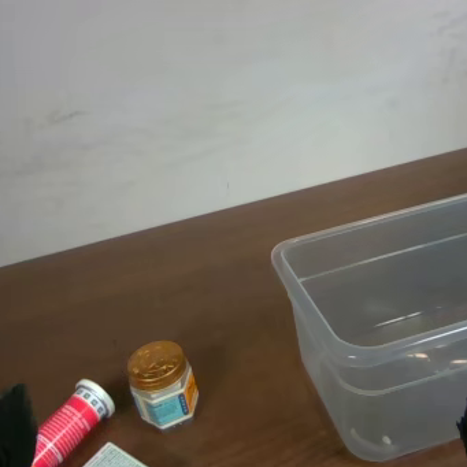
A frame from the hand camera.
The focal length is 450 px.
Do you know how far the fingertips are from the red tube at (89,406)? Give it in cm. 25.3 centimeters
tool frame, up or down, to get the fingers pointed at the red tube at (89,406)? down
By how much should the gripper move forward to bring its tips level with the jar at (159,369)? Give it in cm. 15.9 centimeters
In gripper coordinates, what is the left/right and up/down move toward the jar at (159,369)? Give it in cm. 6.2 centimeters to the left / 13.0 centimeters down
